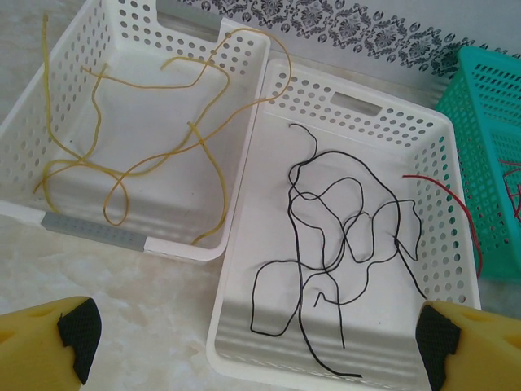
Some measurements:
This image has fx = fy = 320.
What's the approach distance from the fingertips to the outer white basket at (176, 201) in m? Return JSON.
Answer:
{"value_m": 0.255}
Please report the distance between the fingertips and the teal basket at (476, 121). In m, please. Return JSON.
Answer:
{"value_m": 0.430}
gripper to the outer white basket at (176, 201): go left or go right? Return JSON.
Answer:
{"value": "left"}
